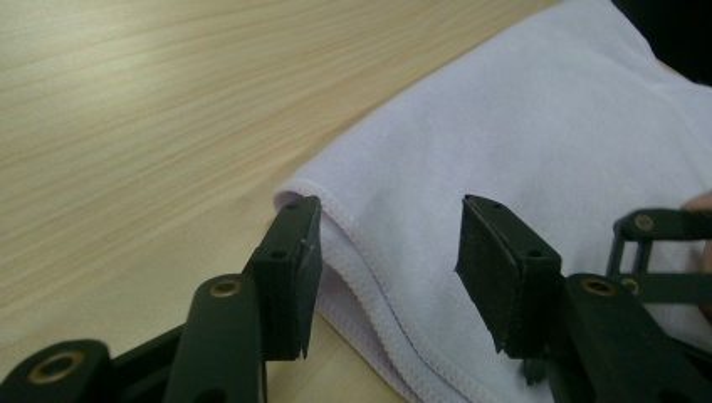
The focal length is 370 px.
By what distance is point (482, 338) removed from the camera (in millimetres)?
128

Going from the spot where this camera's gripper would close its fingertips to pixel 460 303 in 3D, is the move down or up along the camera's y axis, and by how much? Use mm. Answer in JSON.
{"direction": "down", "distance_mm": 30}

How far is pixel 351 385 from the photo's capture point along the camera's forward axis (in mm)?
128

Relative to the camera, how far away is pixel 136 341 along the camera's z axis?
0.381 ft

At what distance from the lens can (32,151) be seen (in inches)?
5.48

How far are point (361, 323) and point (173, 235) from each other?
7.8 cm

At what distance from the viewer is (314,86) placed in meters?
0.206

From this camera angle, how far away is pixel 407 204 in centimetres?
15.4

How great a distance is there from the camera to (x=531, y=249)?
7.3 centimetres

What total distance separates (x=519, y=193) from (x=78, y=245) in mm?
193

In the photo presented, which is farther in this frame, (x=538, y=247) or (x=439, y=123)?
(x=439, y=123)

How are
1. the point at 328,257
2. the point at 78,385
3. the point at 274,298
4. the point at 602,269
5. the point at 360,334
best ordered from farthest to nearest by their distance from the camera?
the point at 602,269 → the point at 360,334 → the point at 328,257 → the point at 274,298 → the point at 78,385

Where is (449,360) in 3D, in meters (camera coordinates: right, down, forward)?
(0.029, 0.050, 0.114)

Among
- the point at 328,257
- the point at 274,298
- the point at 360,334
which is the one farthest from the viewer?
the point at 360,334

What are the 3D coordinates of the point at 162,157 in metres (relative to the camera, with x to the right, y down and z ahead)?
(-0.083, -0.019, 0.154)

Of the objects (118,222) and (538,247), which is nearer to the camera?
(538,247)

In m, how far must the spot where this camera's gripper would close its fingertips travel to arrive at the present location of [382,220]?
0.021

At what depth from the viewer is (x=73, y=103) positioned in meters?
0.155

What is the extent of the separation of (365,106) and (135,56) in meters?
0.120

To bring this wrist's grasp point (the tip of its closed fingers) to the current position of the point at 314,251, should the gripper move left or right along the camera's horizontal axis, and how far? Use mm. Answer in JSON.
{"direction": "left", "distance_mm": 20}

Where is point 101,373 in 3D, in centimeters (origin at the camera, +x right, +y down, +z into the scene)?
(-3.9, 2.6, 5.5)

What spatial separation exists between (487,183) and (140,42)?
19.2 cm

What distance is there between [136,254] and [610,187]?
0.803 feet

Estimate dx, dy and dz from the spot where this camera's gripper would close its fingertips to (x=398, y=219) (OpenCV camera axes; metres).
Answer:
(0.007, -0.001, 0.030)

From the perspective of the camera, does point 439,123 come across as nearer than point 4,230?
No

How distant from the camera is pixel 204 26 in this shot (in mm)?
206

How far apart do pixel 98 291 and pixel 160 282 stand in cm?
1.9
